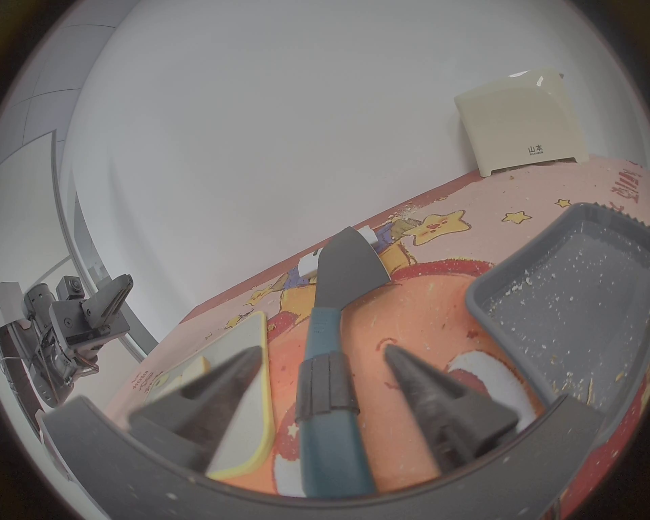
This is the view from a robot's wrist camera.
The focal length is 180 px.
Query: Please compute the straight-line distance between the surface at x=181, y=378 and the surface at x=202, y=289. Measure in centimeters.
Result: roughly 50.0 cm
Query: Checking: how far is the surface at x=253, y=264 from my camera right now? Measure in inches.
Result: It's about 19.2 in away.
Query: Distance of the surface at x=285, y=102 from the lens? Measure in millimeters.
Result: The depth is 304 mm.
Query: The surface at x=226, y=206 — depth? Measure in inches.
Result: Its depth is about 16.7 in.
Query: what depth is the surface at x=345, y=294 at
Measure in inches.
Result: It's roughly 4.9 in from the lens.
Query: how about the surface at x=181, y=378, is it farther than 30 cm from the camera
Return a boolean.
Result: false
